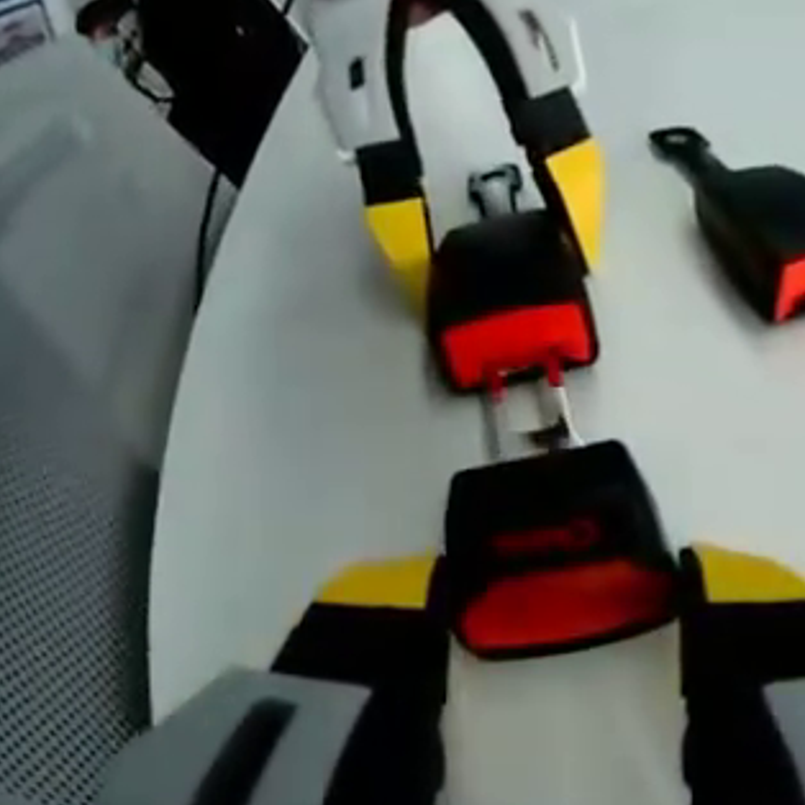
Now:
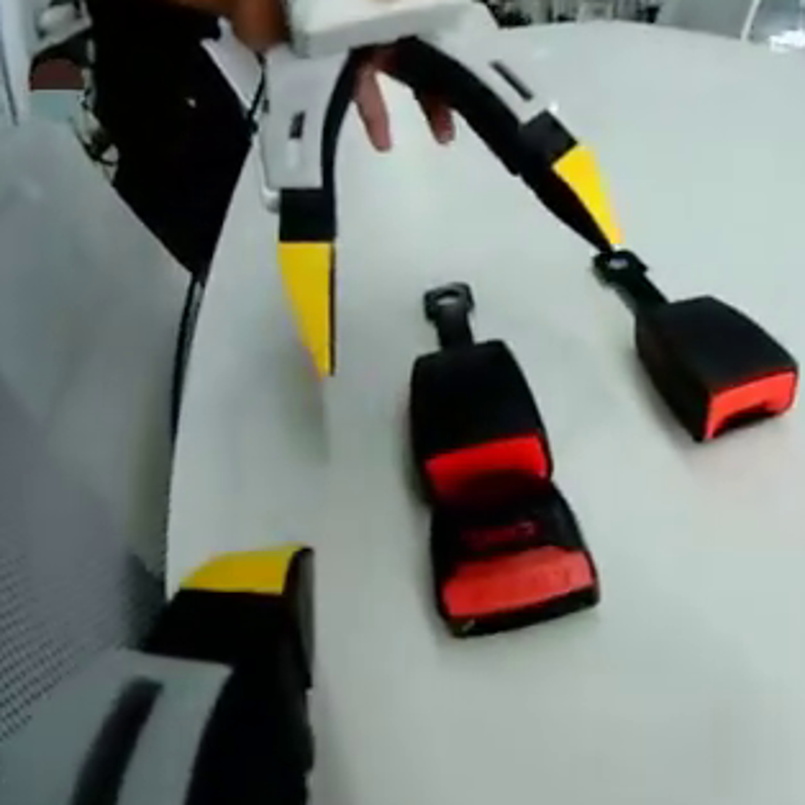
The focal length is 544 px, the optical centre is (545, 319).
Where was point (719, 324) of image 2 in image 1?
[791, 192]
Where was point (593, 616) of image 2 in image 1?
hidden
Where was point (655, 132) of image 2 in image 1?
[719, 28]
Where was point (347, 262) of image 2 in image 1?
hidden
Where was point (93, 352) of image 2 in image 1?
[114, 254]
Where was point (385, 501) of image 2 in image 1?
[403, 387]
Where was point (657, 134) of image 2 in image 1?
[722, 31]
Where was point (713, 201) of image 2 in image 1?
[783, 89]
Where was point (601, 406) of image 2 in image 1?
[656, 283]
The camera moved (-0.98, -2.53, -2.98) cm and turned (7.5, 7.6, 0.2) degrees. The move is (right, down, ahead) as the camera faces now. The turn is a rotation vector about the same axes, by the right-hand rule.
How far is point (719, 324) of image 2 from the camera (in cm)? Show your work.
In image 1: (791, 192)
Lens distortion: too large to triangulate
Estimated depth ~ 23.4 cm
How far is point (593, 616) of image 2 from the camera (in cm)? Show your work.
In image 1: hidden, so can't triangulate
Estimated depth ~ 16.0 cm
